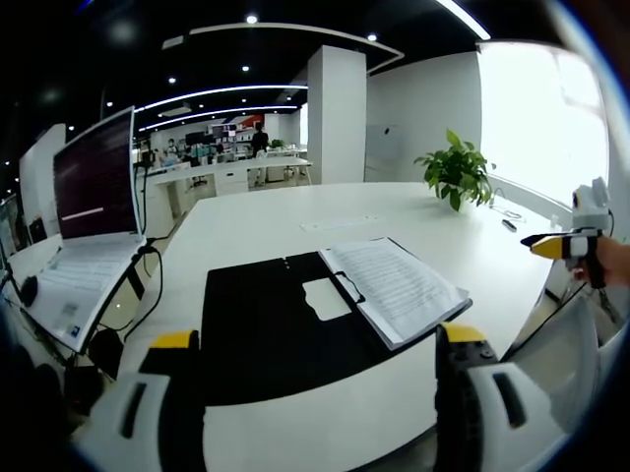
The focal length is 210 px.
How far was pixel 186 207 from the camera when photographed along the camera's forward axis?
308.0 cm

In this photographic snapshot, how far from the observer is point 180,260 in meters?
0.471

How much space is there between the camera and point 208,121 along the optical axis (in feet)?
17.900

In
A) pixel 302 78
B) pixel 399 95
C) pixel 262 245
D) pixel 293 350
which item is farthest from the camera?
pixel 302 78

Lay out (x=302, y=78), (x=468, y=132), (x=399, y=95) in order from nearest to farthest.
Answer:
(x=468, y=132) → (x=399, y=95) → (x=302, y=78)

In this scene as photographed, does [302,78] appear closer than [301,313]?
No

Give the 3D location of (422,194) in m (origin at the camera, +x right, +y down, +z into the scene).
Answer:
(0.630, -0.248, 1.107)

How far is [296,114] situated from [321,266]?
7.142 metres

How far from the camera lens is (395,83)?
2.725m

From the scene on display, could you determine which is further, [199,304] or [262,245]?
[262,245]

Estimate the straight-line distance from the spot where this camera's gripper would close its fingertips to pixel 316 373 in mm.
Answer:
168

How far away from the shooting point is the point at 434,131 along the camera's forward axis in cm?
230.3

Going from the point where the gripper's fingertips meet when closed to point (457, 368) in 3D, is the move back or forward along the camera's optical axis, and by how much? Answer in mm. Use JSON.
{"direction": "back", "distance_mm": 68}

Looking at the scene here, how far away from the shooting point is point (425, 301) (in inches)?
12.83

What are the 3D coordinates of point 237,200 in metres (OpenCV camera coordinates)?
(-0.393, -0.176, 0.962)

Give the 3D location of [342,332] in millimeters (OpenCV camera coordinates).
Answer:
(38, 150, 295)

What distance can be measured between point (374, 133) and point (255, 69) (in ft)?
10.104

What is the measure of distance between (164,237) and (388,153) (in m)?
3.640

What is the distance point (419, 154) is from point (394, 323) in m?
3.047

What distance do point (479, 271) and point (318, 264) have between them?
16.67 inches

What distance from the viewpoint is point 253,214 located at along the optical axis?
763 mm

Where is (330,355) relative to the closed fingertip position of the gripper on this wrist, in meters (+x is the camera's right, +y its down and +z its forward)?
(0.015, 0.110, 0.141)

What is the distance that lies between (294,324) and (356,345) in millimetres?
104

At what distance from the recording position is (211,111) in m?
5.167

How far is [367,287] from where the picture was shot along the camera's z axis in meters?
0.374

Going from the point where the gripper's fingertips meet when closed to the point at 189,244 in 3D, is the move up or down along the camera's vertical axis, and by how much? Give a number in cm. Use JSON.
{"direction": "up", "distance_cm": 3.2}

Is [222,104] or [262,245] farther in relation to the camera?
[222,104]
